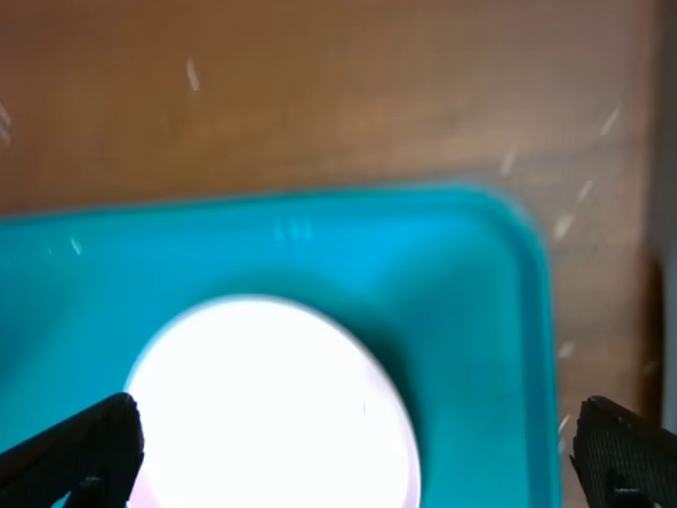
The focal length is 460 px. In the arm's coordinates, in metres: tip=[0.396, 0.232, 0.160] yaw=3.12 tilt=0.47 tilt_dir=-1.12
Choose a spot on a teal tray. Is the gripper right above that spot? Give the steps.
Teal tray: pixel (415, 261)
Where the gripper would land: (424, 311)
Error right in the picture ≈ -0.006 m
Error up in the picture ≈ 0.028 m
Picture right, in the arm's axes = (cos(yaw), sin(yaw)) = (cos(3.12), sin(3.12)) = (-1.000, 0.022)
Picture up, in the arm's axes = (-sin(yaw), cos(yaw)) = (-0.022, -1.000)
Move = error right × picture right + error up × picture up = -0.006 × (-1.000, 0.022) + 0.028 × (-0.022, -1.000) = (0.005, -0.028) m
Target = tip + move = (0.396, 0.232) + (0.005, -0.028) = (0.401, 0.204) m
Length of the move = √(0.005² + (-0.028)²) = 0.028 m
Lined up (within 0.02 m)? 0.028 ≥ 0.02, so no
